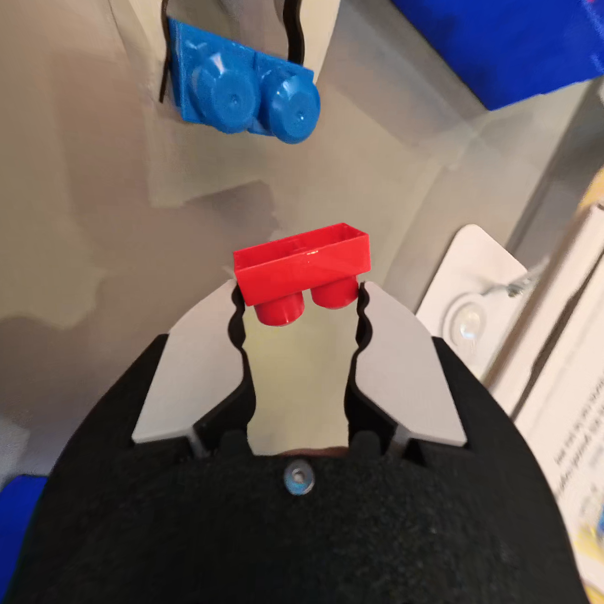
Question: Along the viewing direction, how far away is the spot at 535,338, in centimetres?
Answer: 18.1 cm

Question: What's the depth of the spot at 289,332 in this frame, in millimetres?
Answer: 261 mm

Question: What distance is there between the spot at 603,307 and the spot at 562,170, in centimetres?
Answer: 30.1 cm

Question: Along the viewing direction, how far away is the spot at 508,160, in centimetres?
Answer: 31.6 cm

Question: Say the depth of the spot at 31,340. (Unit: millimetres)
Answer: 188 mm

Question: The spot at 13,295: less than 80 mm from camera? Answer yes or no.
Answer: no

